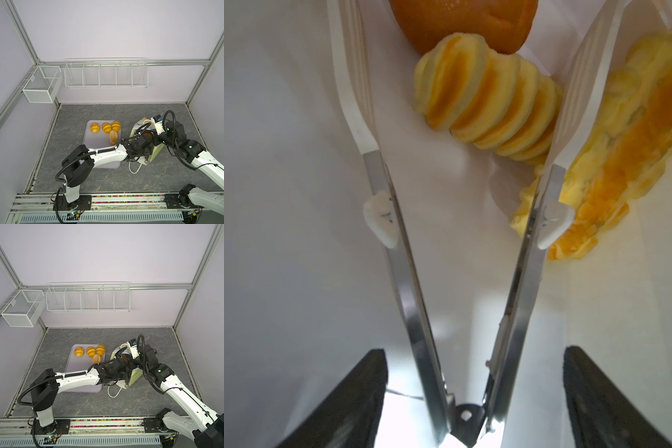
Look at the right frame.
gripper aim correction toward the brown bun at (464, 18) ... 1 mm left, 120 mm up
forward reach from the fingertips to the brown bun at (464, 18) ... 123 mm
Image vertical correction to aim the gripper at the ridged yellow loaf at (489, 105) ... up
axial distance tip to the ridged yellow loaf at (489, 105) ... 105 mm
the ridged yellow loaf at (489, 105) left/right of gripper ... right
